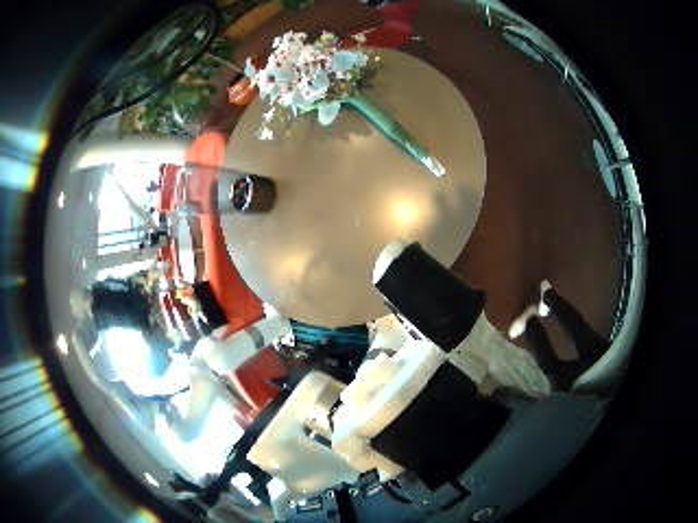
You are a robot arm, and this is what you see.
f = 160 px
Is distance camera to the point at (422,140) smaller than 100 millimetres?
No.

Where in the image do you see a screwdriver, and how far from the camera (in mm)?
There isn't a screwdriver in this view.

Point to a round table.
(350,219)

